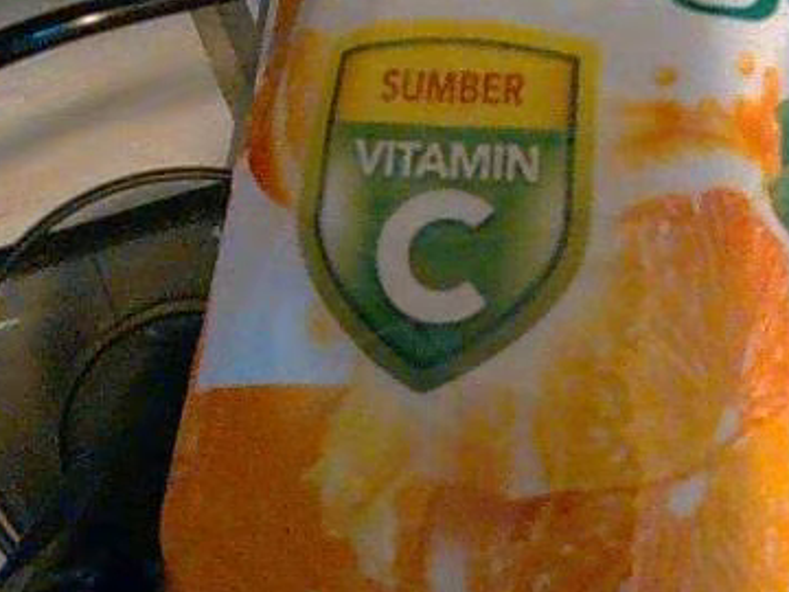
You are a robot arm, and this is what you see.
1. Grasp planning: width of the label near [437, 231] in cm?
2.0 centimeters
2. Could you estimate how far the label near [437, 231] is from the camera in cm?
6.0 centimeters
